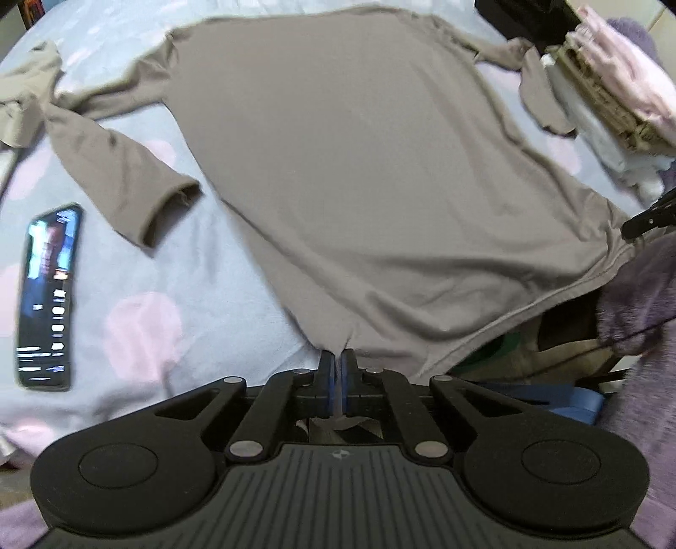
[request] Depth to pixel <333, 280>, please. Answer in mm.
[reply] 218 millimeters or so.
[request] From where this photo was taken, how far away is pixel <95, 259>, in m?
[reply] 0.200 meters, roughly.
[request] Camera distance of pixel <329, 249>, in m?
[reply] Pixel <329, 249> sits about 0.226 meters away.
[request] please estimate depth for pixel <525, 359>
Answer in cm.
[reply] I'd say 76.2 centimeters.
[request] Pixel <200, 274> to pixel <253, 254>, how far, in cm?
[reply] Best guess: 4.1 centimeters.
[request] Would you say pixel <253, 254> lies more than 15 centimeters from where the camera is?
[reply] Yes
